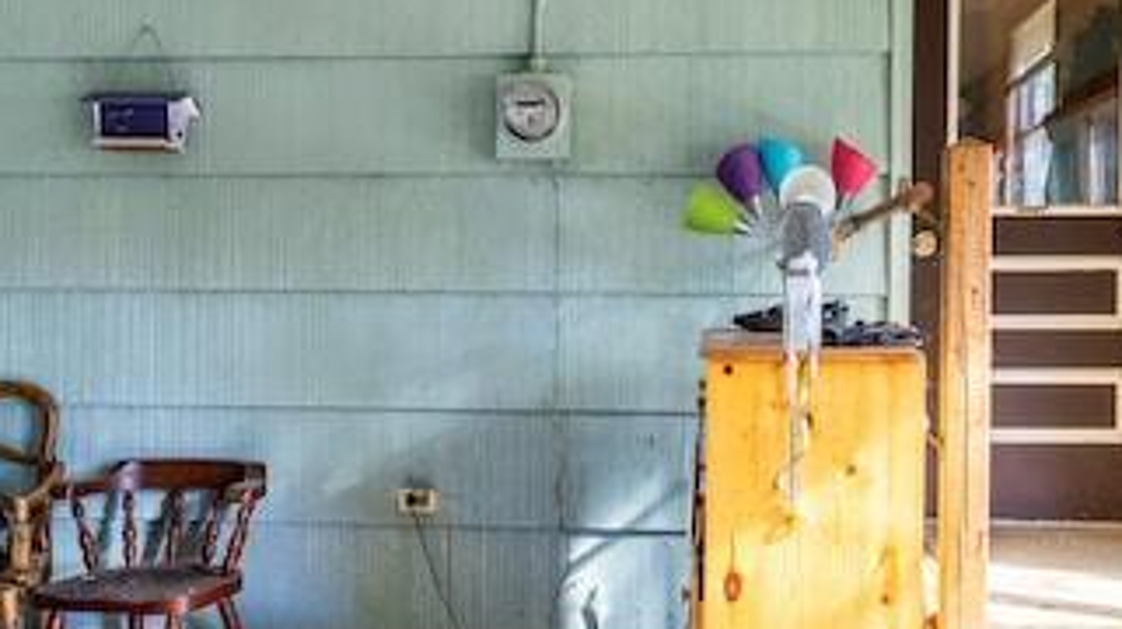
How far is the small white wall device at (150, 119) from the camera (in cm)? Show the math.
Edge pixels: (88, 114), (200, 114)
True size: about 32.6 cm
Apparent size = 200 - 88 = 112 px
Focal length: about 1120 px
Depth = focal length * true size / apparent size = 1120 * 32.6 / 112 = 326.0 cm
